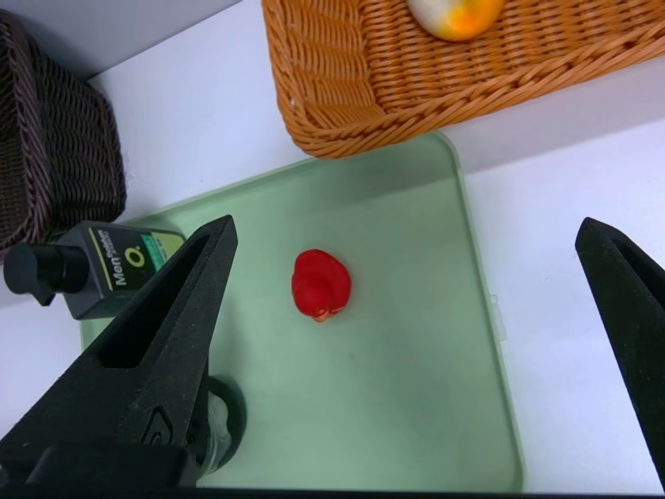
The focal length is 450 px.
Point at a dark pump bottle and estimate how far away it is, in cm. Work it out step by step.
Position in the image: (104, 258)
Endpoints: (86, 318), (98, 222)
Apparent size = √((98 - 86)² + (318 - 222)²) = 97 px
Physical size ≈ 6.8 cm
Depth = focal length × physical size / apparent size = 450 × 6.8 / 97 = 31.5 cm
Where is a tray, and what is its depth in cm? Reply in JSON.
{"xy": [373, 385], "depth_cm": 33.2}
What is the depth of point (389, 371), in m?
0.328
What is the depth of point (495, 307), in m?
0.305
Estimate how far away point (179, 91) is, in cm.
42.6
